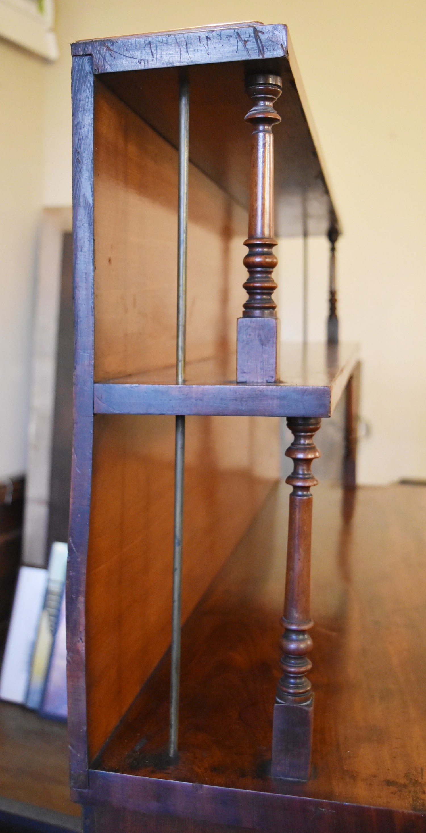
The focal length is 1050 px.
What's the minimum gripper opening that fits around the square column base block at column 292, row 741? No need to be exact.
roughly 1 in
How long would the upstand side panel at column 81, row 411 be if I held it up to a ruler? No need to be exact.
roughly 19 in
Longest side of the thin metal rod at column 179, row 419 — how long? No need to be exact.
roughly 18 in
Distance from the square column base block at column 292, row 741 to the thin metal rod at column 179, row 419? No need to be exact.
roughly 9 in
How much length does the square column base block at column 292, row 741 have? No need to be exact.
roughly 2 in
